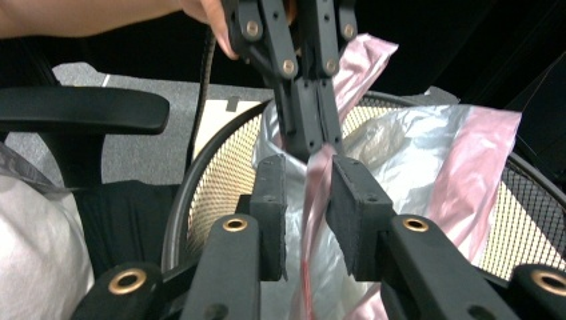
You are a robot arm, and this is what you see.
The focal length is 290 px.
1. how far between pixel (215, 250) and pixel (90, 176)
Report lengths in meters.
around 0.593 m
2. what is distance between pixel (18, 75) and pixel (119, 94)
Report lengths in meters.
around 0.942 m
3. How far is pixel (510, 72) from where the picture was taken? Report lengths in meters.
around 1.365 m
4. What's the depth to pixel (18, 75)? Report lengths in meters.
around 1.060 m
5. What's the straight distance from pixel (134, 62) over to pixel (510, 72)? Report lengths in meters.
around 1.797 m
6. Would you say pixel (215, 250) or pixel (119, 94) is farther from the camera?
pixel (119, 94)
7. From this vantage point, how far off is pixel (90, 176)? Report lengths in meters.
around 0.542 m
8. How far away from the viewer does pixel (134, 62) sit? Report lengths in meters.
around 1.389 m
